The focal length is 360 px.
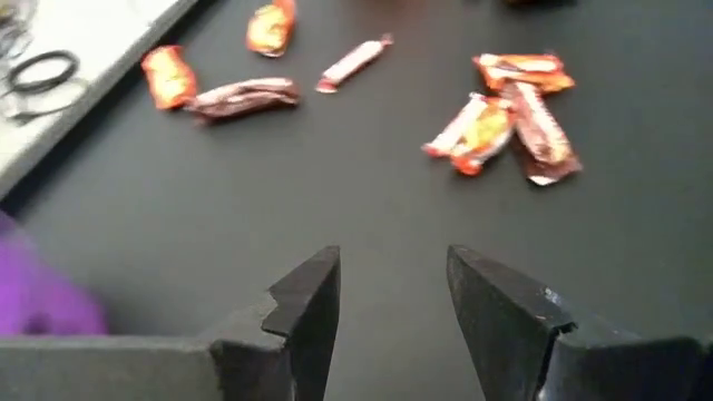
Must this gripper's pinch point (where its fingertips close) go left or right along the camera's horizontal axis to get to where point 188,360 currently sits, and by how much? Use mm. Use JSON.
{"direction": "left", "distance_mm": 26}

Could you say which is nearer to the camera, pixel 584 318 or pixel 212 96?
pixel 584 318

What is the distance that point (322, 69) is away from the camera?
1.182 ft

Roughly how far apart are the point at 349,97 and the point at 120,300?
0.249 metres

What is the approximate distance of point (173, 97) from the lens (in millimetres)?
338

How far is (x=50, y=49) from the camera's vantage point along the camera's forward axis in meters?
1.832

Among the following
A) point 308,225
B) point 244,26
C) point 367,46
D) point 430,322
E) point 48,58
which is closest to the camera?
point 430,322

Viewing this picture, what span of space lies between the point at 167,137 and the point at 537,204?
323mm

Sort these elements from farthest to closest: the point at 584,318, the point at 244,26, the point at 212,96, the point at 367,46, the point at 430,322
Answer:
1. the point at 244,26
2. the point at 367,46
3. the point at 212,96
4. the point at 430,322
5. the point at 584,318

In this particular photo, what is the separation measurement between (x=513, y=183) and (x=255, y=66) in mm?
274

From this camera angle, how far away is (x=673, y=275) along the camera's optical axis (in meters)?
0.241

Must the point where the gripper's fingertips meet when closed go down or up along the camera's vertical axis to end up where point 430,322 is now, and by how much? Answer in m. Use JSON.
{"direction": "down", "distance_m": 0.059}

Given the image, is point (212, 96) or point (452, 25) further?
point (452, 25)

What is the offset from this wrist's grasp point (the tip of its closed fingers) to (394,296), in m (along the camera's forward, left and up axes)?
(0.138, -0.014, -0.045)

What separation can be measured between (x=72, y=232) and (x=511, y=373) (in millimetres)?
341

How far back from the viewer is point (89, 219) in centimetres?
29.3

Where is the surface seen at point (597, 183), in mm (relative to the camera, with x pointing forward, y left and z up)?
(279, -186, 16)

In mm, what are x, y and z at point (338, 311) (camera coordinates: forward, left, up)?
(102, 6, -30)

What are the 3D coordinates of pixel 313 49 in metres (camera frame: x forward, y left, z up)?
(0.376, 0.048, 0.161)

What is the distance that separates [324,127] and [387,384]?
212mm

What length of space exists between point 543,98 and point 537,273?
16.7cm

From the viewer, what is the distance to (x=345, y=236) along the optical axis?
10.67 inches

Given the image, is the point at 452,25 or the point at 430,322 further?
the point at 452,25

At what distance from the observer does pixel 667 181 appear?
27.5 centimetres

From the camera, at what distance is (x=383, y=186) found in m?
0.290

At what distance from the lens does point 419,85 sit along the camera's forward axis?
0.341 meters

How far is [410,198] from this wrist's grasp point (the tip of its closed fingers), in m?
0.177
